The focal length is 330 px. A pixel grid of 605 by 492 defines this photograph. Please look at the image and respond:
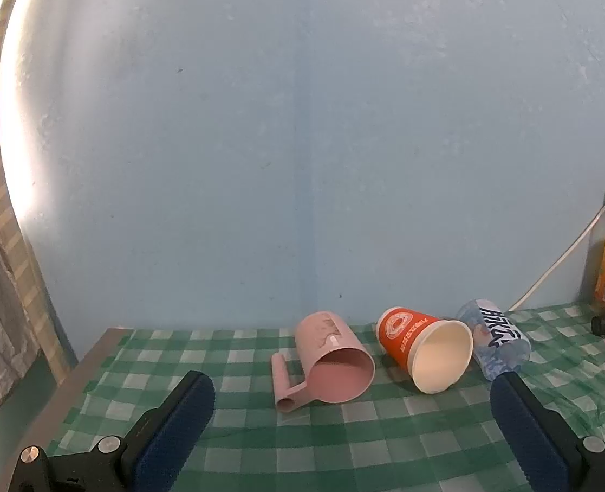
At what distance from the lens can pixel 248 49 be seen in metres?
0.384

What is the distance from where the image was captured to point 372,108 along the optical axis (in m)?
0.406

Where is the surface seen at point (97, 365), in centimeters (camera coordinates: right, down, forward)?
(-29.6, 15.7, 38.1)

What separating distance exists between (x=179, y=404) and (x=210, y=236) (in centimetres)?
38.2

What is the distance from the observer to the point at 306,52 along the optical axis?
38.6 cm

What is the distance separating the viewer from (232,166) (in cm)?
42.7

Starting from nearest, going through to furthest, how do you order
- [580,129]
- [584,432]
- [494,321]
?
[584,432], [494,321], [580,129]

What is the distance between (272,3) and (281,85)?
128 mm

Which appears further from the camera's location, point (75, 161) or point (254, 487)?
point (75, 161)

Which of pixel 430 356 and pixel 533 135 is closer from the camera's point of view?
pixel 430 356

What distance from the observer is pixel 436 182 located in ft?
1.413

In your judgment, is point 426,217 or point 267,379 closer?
point 267,379

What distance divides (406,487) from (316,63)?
47.9 cm

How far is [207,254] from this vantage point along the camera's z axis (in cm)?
45.8

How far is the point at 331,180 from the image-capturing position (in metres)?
0.432

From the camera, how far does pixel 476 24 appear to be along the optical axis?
362 mm

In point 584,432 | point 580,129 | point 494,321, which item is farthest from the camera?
point 580,129

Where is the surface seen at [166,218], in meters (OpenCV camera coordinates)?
(-0.194, -0.041, 0.444)

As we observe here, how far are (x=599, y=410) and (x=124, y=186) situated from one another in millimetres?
684

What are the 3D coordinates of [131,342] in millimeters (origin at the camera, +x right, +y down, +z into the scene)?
(-263, 137, 442)

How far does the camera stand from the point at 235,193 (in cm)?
43.7

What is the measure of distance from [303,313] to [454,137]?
0.334m

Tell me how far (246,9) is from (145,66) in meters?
0.159
